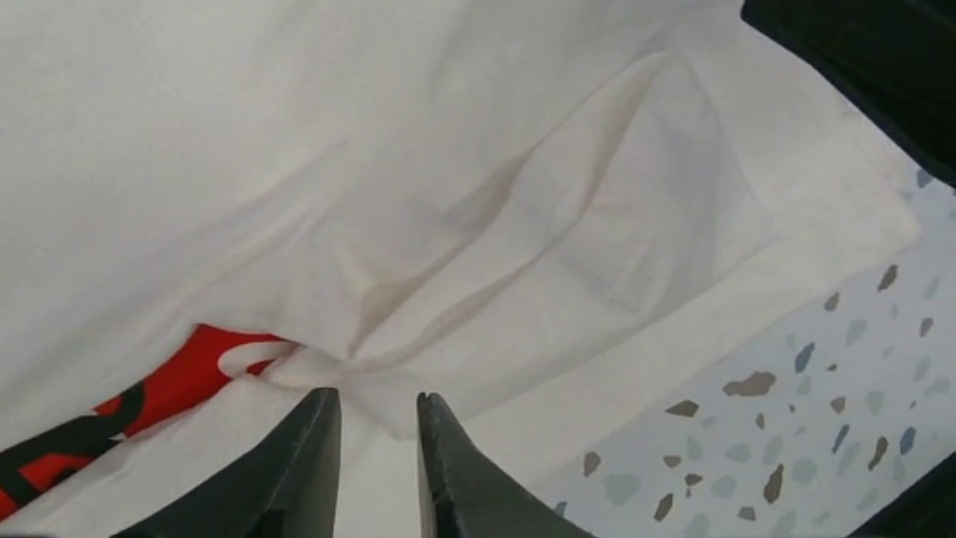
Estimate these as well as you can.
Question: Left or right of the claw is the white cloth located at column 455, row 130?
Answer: Right.

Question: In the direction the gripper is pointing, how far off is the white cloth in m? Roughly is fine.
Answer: 0.11m.

